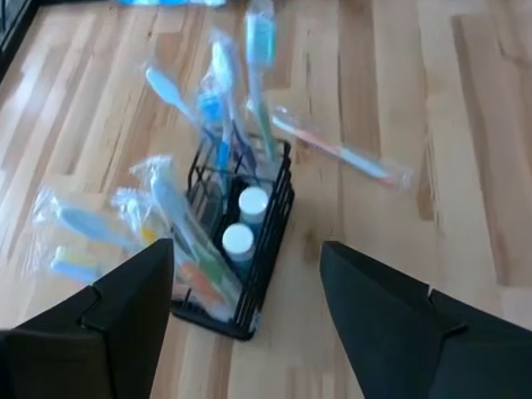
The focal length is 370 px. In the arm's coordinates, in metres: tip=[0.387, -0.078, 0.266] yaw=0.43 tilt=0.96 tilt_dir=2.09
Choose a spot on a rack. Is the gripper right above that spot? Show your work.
Rack: pixel (215, 207)
Going straight down, the gripper lands at: (265, 383)
Gap right in the image ≈ -0.031 m
Gap up in the image ≈ 0.123 m
Image right, in the arm's axes = (cos(yaw), sin(yaw)) = (cos(0.43), sin(0.43)) = (0.909, 0.417)
Image up, in the arm's axes = (-sin(yaw), cos(yaw)) = (-0.417, 0.909)
Move = gap right · image right + gap up · image up = -0.031 · (0.909, 0.417) + 0.123 · (-0.417, 0.909) = (-0.079, 0.099) m
Goal = tip + move = (0.387, -0.078) + (-0.079, 0.099) = (0.308, 0.021) m
Length of the move = √((-0.079)² + 0.099²) = 0.127 m
Lined up (within 0.02 m)? 0.127 ≥ 0.02, so no
